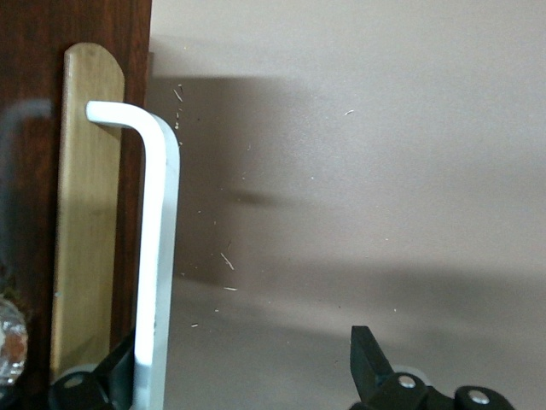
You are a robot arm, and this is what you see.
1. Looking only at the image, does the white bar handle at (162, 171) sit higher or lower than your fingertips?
In the image, the white bar handle at (162, 171) appears higher than the fingertips.
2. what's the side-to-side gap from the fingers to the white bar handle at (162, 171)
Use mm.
Just about 27 millimeters to the left.
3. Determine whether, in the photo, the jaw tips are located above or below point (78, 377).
In the photo, the jaw tips are above point (78, 377).
